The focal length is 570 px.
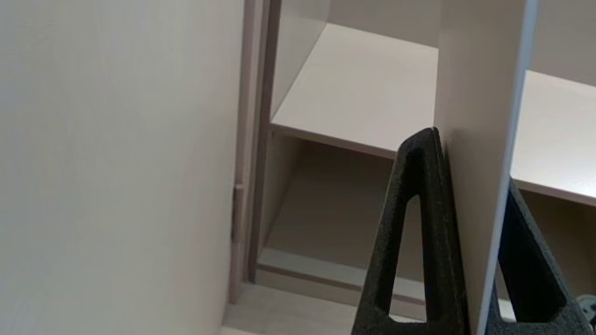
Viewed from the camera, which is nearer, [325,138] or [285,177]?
[325,138]

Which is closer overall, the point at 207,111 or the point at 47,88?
the point at 47,88

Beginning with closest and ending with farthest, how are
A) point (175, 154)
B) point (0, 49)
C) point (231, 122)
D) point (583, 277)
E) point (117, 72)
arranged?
point (0, 49) → point (117, 72) → point (175, 154) → point (231, 122) → point (583, 277)

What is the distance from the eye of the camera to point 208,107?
2.469ft

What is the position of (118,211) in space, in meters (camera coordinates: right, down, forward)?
(-0.158, 0.040, 0.551)

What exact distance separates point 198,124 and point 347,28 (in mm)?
684

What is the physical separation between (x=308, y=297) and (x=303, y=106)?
0.396 m

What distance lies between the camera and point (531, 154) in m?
0.982

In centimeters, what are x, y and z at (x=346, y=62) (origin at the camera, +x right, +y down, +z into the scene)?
(10.4, -21.7, 118.2)

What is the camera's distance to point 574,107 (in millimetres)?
1135

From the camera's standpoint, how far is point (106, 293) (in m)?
0.562

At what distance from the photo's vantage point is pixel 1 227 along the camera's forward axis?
0.388 meters

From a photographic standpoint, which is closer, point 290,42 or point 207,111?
point 207,111

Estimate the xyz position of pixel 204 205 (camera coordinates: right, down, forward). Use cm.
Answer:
(-12.6, 5.3, 82.9)

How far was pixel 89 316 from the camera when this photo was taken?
1.752ft

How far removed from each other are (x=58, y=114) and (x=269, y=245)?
809 mm

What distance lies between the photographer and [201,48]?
2.219 feet

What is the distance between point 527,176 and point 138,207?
2.095 feet

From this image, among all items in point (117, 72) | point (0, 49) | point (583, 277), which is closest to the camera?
point (0, 49)

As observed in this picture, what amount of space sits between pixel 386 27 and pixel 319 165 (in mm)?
370

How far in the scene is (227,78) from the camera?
2.664 ft

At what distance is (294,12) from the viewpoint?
973mm

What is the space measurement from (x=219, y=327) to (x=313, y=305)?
7.45 inches
